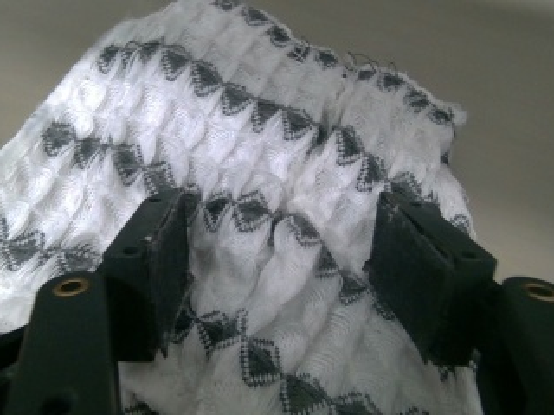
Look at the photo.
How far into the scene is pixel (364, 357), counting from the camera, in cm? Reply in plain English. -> 8.7 centimeters from the camera.
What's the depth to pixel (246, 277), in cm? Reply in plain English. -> It's about 9.2 centimeters away.
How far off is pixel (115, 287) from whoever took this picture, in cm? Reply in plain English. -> Around 7.1 centimeters.
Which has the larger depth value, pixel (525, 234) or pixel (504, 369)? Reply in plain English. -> Looks like pixel (525, 234).
